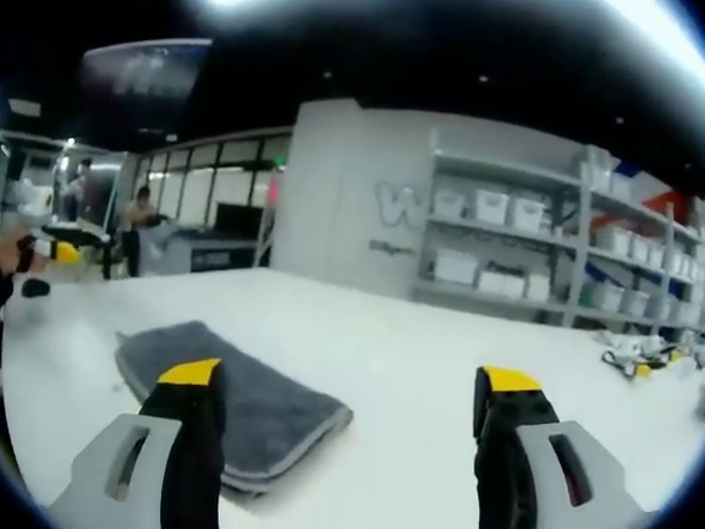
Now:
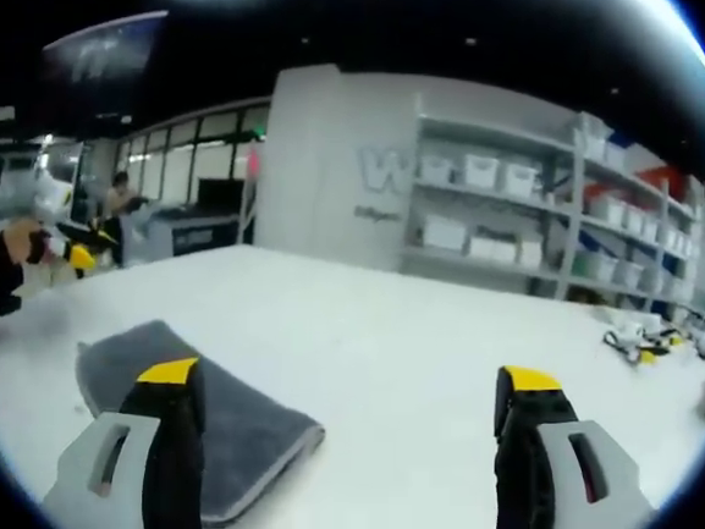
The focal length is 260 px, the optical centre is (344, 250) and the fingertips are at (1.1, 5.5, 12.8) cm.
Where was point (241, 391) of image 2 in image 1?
[275, 376]
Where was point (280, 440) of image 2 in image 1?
[313, 417]
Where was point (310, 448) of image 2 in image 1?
[341, 426]
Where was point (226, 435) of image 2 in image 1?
[266, 410]
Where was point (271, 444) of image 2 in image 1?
[306, 419]
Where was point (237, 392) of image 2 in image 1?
[271, 377]
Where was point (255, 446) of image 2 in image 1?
[293, 419]
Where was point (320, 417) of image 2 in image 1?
[348, 403]
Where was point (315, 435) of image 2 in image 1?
[345, 415]
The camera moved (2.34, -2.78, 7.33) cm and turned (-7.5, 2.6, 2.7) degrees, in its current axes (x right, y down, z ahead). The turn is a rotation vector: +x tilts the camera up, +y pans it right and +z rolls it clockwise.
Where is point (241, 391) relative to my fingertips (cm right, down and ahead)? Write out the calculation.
Same point in image 1: (275, 376)
Lens distortion: too large to triangulate
Estimated depth ≈ 24.9 cm
Right of the camera ≈ -11.9 cm
Down from the camera ≈ 16.3 cm
From the fingertips = (right, down, depth) - fingertips = (-11.9, 16.3, 24.9) - (1.1, 5.5, 12.8) = (-13.0, 10.8, 12.1) cm
Between the fingers? no
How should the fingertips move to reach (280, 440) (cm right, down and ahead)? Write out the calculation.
Same point in image 1: (313, 417)
Lens distortion: too large to triangulate
Estimated depth ≈ 19.3 cm
Right of the camera ≈ -6.2 cm
Down from the camera ≈ 18.2 cm
From the fingertips = (right, down, depth) - fingertips = (-6.2, 18.2, 19.3) - (1.1, 5.5, 12.8) = (-7.3, 12.7, 6.5) cm
Between the fingers? no
